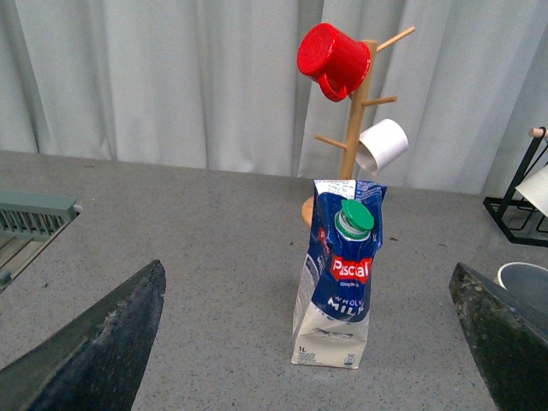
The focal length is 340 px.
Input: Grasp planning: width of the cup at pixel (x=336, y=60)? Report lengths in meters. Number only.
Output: 0.091
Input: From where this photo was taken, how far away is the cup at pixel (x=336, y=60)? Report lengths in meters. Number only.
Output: 0.410
